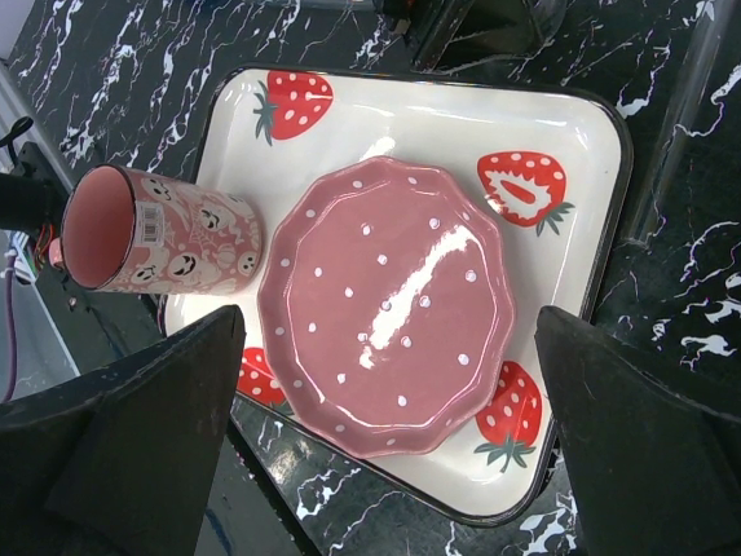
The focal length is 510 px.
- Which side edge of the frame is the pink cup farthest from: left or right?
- Right
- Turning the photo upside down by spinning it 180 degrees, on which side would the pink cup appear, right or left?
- Right
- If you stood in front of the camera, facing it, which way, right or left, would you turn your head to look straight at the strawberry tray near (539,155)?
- Left
